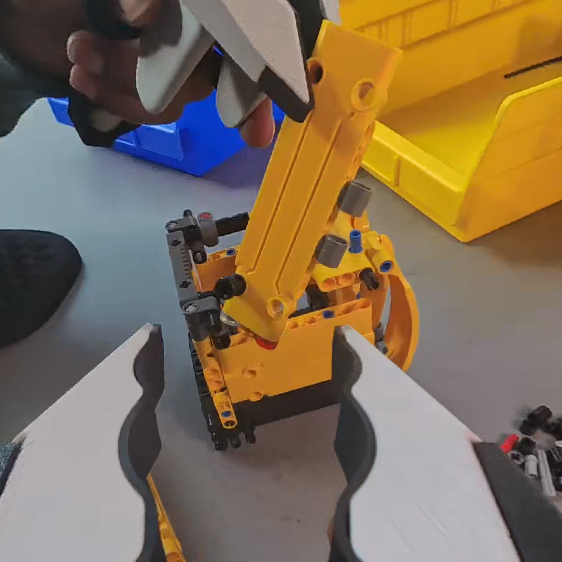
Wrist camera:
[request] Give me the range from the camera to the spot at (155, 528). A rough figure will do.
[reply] ~7 centimetres.
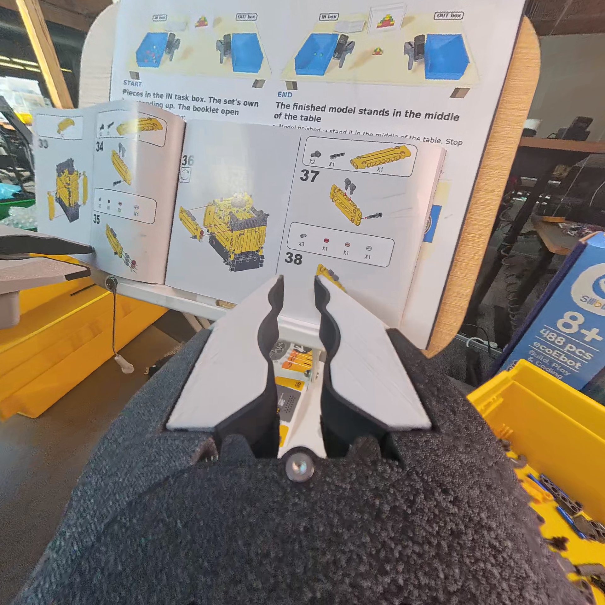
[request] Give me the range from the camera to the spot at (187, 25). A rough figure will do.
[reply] ~19 centimetres.
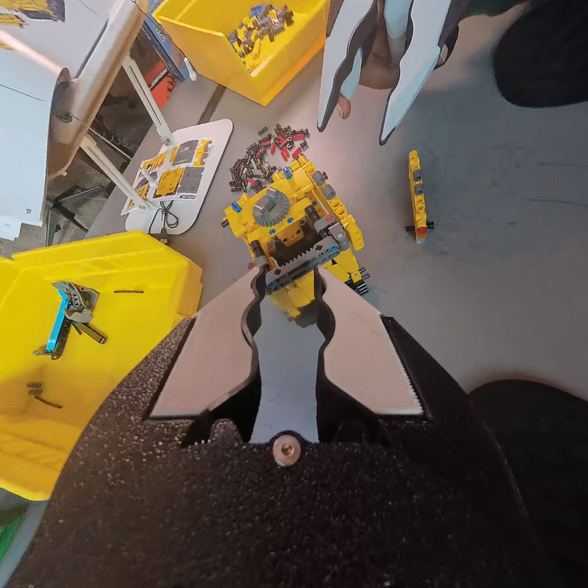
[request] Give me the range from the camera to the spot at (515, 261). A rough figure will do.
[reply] ~20 centimetres.
